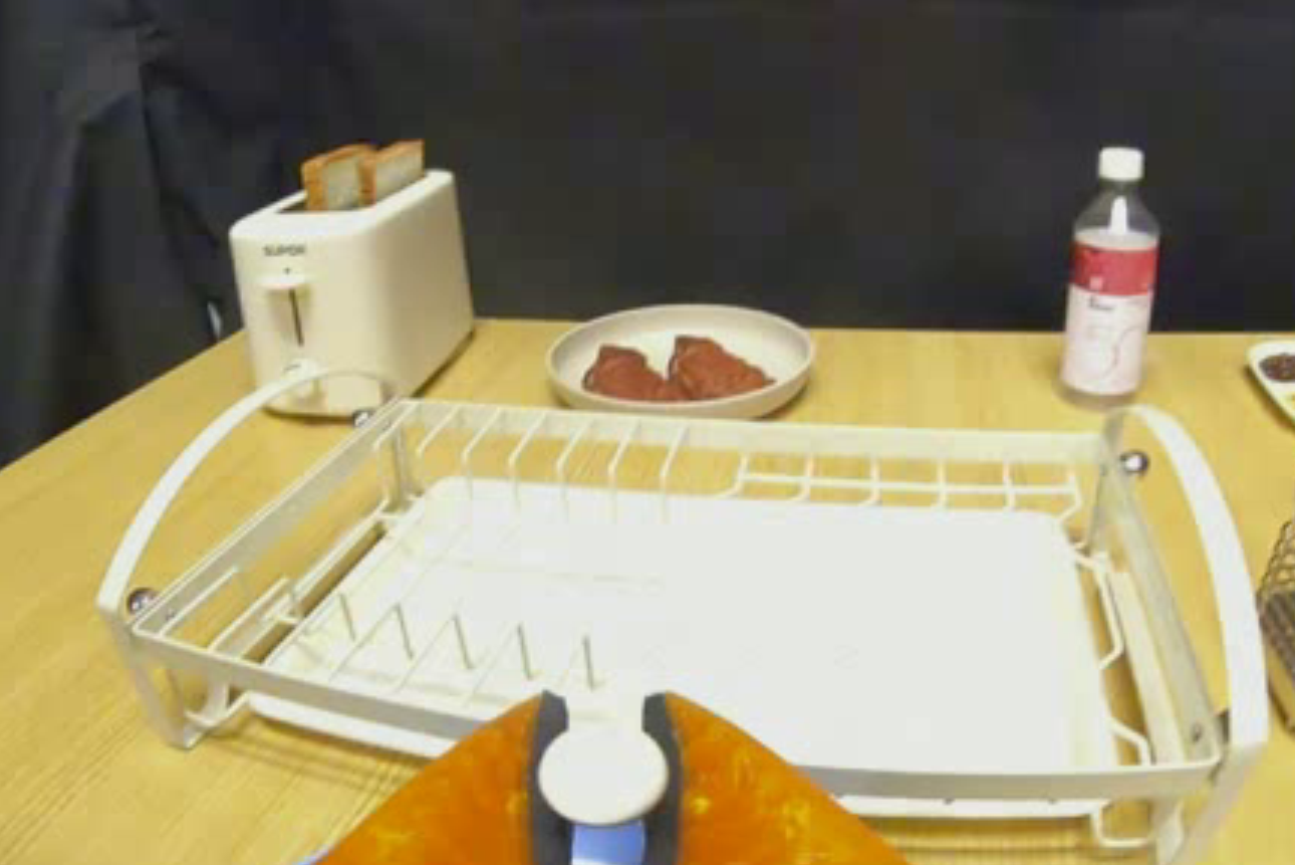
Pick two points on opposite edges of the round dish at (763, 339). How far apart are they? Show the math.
Physical span: about 19.1 cm
Edge pixels: (549, 361), (811, 361)
Span in pixels = 811 - 549 = 262 px
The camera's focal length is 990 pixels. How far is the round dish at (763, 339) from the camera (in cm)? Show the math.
Depth = focal length * physical span / span in pixels = 990 * 19.1 / 262 = 72.2 cm
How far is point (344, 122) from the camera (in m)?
0.96
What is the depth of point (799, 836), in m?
0.10
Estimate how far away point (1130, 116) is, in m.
0.72
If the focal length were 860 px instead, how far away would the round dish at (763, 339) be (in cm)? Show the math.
Depth = focal length * physical span / span in pixels = 860 * 19.1 / 262 = 62.7 cm
